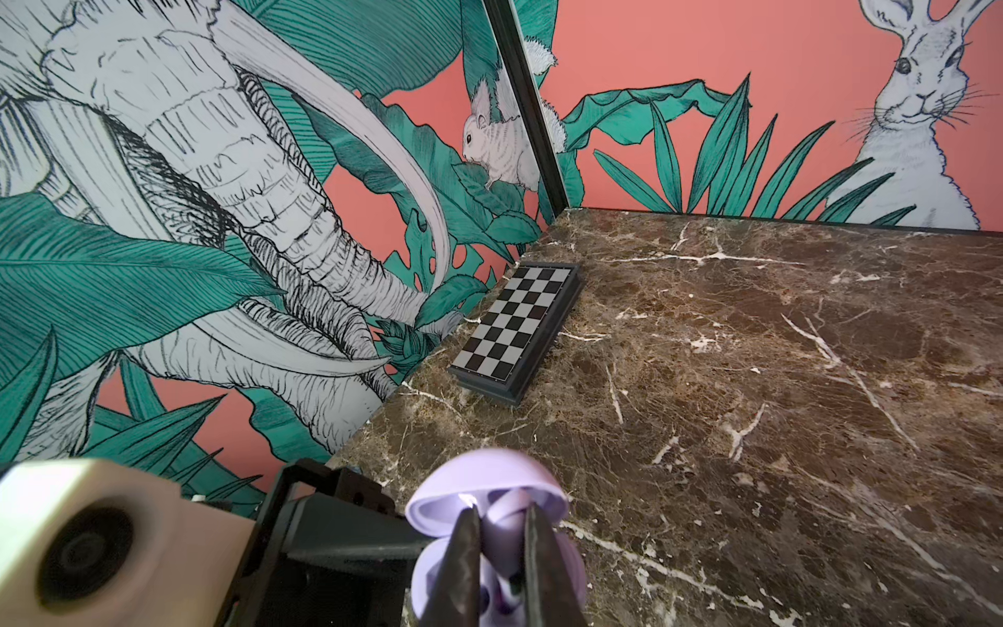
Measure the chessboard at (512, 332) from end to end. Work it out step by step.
Real span ~ 24.7 cm
Opposite edges: (480, 392), (550, 264)
Apparent span = sqrt((550 - 480)**2 + (392 - 264)**2) = 146 px
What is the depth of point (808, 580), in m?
0.275
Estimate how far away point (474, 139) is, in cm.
67.0
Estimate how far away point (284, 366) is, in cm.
54.7
